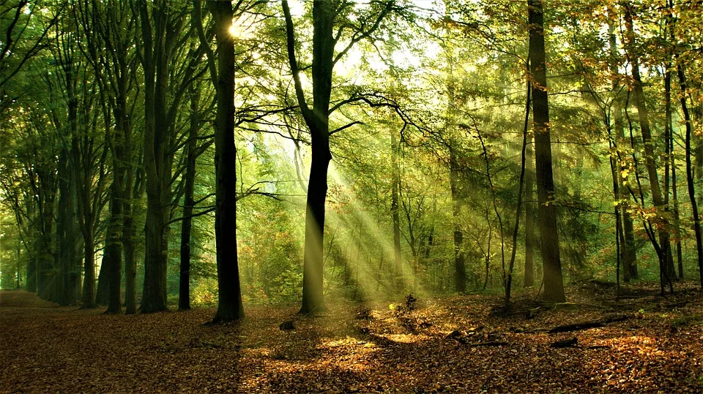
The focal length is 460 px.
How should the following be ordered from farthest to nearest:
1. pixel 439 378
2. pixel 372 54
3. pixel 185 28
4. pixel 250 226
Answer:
pixel 250 226, pixel 185 28, pixel 372 54, pixel 439 378

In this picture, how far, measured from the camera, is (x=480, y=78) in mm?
19141

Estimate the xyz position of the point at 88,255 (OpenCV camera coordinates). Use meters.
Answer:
(-10.60, 2.36, 18.45)

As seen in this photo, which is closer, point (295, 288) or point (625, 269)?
point (625, 269)

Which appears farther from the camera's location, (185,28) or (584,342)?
(185,28)

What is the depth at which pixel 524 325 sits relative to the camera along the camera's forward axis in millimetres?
8609

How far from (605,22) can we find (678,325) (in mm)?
5123

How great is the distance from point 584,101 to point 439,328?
38.3ft

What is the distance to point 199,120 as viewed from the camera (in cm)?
1600

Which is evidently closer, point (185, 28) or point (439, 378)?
point (439, 378)

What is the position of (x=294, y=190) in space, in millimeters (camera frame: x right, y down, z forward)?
(-5761, -660, 45812)

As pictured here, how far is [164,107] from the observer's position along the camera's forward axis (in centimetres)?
1445

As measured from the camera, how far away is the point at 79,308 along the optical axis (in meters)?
19.8

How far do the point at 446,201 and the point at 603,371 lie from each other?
18.6 m

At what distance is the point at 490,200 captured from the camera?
18.5m

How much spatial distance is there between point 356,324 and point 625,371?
650 cm

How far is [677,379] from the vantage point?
4.48 metres

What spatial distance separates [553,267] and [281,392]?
26.5 ft

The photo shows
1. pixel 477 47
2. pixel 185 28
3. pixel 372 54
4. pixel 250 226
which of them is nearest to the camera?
pixel 477 47

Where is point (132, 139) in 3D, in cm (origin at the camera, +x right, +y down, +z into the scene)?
(-875, -229, 1830)

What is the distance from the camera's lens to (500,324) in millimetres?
9148

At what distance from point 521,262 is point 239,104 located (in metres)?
17.3

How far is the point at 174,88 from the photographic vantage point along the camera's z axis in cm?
1636
